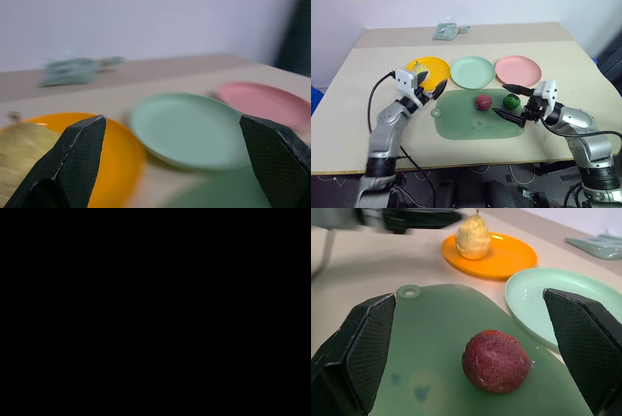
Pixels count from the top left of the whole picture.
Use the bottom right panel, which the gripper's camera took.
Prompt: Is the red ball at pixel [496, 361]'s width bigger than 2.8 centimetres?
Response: yep

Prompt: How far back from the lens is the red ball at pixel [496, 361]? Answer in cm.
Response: 19.0

